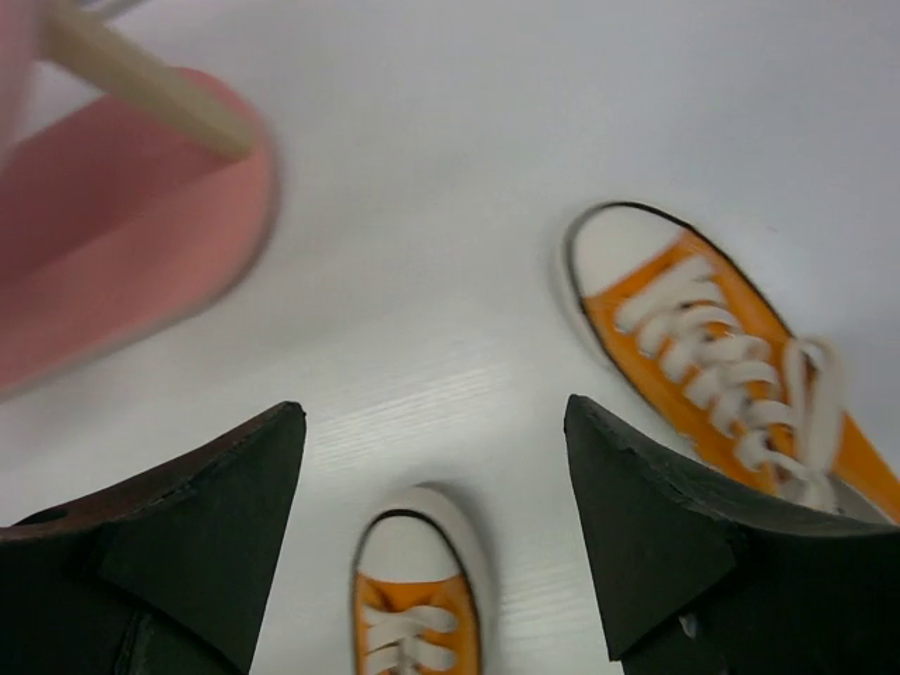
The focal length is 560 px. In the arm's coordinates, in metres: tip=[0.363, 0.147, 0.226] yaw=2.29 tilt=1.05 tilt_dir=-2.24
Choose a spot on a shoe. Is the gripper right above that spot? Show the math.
Shoe: at (423, 605)
Where the gripper would land: (540, 420)
Error right in the picture: about -0.057 m
Error up in the picture: about -0.097 m
Picture right, in the arm's axes = (cos(yaw), sin(yaw)) = (cos(2.29), sin(2.29)) = (-0.659, 0.752)
Picture up, in the arm's axes = (-sin(yaw), cos(yaw)) = (-0.752, -0.659)
Move = error right * picture right + error up * picture up = -0.057 * (-0.659, 0.752) + (-0.097) * (-0.752, -0.659) = (0.111, 0.021) m
Goal = tip + move = (0.363, 0.147) + (0.111, 0.021) = (0.474, 0.168) m
Distance to move = sqrt(0.111^2 + 0.021^2) = 0.113 m
Lined up (within 0.02 m)? 0.113 >= 0.02, so no
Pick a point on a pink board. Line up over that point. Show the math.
Pink board: at (130, 225)
Where the gripper would land: (540, 420)
Error right in the picture: about -0.281 m
Error up in the picture: about 0.139 m
Picture right, in the arm's axes = (cos(yaw), sin(yaw)) = (cos(2.29), sin(2.29)) = (-0.659, 0.752)
Picture up, in the arm's axes = (-sin(yaw), cos(yaw)) = (-0.752, -0.659)
Move = error right * picture right + error up * picture up = -0.281 * (-0.659, 0.752) + 0.139 * (-0.752, -0.659) = (0.081, -0.303) m
Goal = tip + move = (0.363, 0.147) + (0.081, -0.303) = (0.444, -0.156) m
Distance to move = sqrt(0.081^2 + (-0.303)^2) = 0.314 m
Lined up before moving (within 0.02 m)? 0.314 >= 0.02, so no
